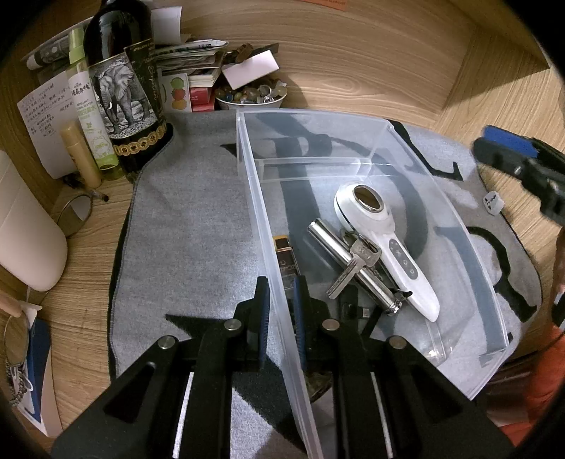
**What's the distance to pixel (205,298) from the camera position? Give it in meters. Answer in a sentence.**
In this image, the depth of pixel (205,298) is roughly 0.154 metres.

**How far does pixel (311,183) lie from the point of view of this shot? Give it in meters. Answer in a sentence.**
The estimated depth of pixel (311,183) from the camera is 0.233 metres.

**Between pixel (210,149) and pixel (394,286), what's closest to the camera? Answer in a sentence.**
Weighing pixel (210,149) against pixel (394,286) for camera distance, the nearer is pixel (394,286).

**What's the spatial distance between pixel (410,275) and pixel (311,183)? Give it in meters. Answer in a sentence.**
Taking depth into account, pixel (410,275) and pixel (311,183) are 0.140 metres apart.

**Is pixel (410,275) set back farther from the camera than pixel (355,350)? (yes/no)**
yes

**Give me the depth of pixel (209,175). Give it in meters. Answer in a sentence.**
The range from the camera to pixel (209,175) is 0.222 metres.

